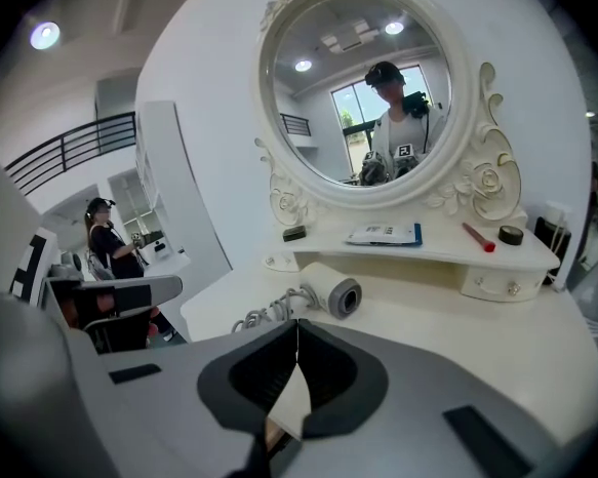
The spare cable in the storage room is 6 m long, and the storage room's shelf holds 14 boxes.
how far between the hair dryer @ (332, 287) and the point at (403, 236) 6.7 inches
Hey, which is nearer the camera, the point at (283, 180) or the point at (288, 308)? The point at (288, 308)
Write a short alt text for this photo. A gripper reaches toward a white dressing table, with a person wearing a cap reflected in its mirror.
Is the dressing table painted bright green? No, the dressing table is white.
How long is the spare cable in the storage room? 6 m
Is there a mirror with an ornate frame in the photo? Yes, a mirror with a decorated white frame stands at the back of the table.
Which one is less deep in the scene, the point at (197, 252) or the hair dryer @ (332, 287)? The hair dryer @ (332, 287)
